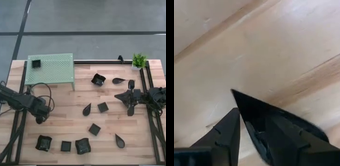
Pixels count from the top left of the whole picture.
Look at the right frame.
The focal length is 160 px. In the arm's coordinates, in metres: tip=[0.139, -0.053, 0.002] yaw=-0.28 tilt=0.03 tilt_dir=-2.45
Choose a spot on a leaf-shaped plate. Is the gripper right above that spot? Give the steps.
Leaf-shaped plate: pixel (251, 107)
Going straight down, the gripper lands at: (253, 113)
Gap right in the image ≈ -0.001 m
Gap up in the image ≈ 0.003 m
Image right, in the arm's axes = (cos(yaw), sin(yaw)) = (cos(-0.28), sin(-0.28)) = (0.961, -0.276)
Image up, in the arm's axes = (-sin(yaw), cos(yaw)) = (0.276, 0.961)
Move = gap right × image right + gap up × image up = -0.001 × (0.961, -0.276) + 0.003 × (0.276, 0.961) = (0.000, 0.003) m
Goal = tip + move = (0.139, -0.053) + (0.000, 0.003) = (0.139, -0.050) m
Length of the move = √(0.000² + 0.003²) = 0.003 m
Lined up (within 0.02 m)? 0.003 < 0.02, so yes
